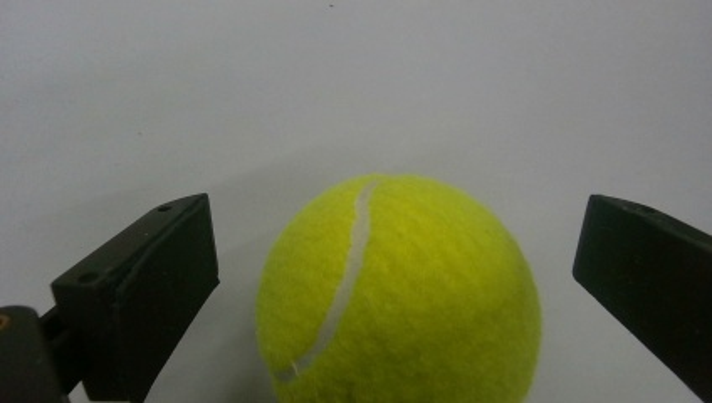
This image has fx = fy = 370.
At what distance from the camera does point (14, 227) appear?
Approx. 11.3 centimetres.
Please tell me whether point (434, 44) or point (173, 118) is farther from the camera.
Point (434, 44).
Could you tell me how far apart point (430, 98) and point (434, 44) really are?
Approx. 3.2 centimetres.
